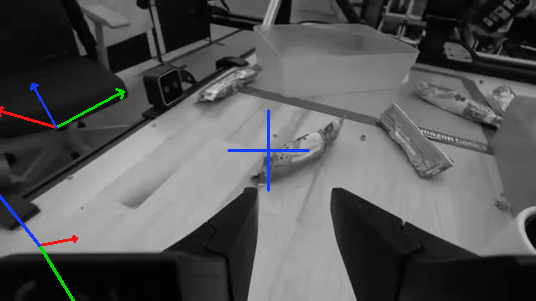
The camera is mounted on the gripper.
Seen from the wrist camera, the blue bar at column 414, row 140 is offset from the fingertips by 6.5 in right.
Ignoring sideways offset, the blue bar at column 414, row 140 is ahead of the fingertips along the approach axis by 8.5 in.
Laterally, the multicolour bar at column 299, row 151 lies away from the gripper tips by 0.9 in right.
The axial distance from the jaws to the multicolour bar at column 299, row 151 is 7.0 in.
